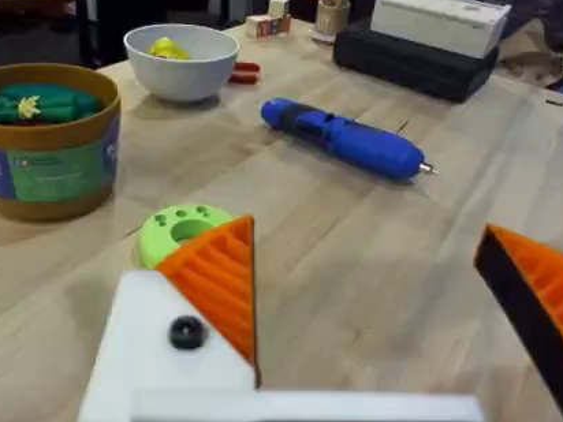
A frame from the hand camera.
Point 334,81 is farther from the camera than point 267,236 by 345mm.
Between point 25,328 and point 53,56, the nearer to the camera turns out to be point 25,328.
For point 533,68 versus point 308,366, closer to the camera is point 308,366.
The distance between the lens and point 295,347 is 358mm.
